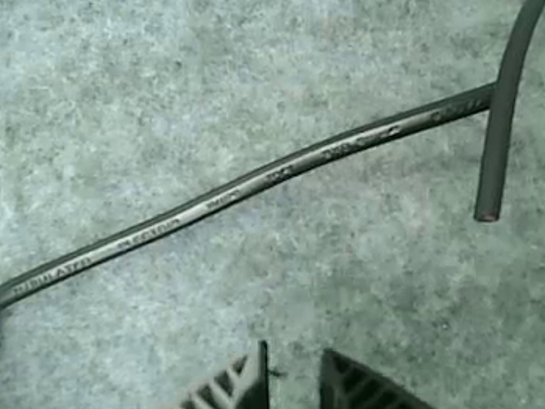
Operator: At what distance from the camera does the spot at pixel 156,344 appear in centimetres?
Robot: 16.7
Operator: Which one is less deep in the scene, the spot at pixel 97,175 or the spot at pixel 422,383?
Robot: spot at pixel 422,383
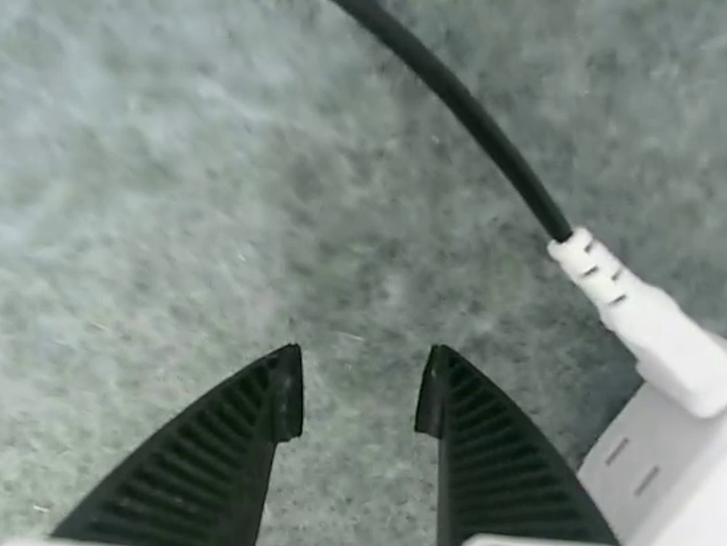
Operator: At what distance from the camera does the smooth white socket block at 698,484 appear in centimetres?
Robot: 10.6
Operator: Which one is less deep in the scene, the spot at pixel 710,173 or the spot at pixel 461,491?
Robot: spot at pixel 461,491
